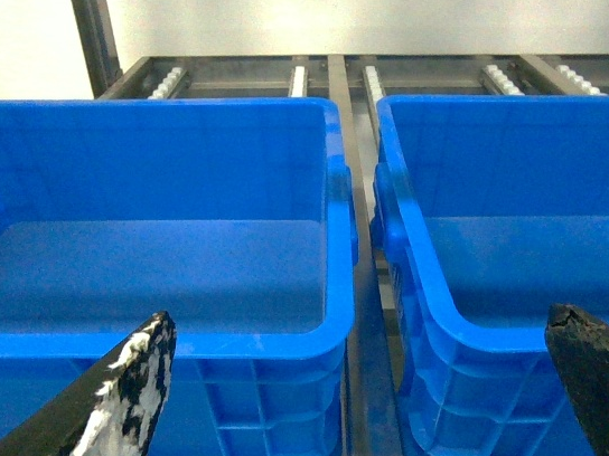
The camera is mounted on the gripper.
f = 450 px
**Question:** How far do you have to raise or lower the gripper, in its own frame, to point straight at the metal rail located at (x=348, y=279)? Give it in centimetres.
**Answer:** down: 9 cm

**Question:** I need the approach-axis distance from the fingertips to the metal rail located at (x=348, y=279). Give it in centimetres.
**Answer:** 13 cm

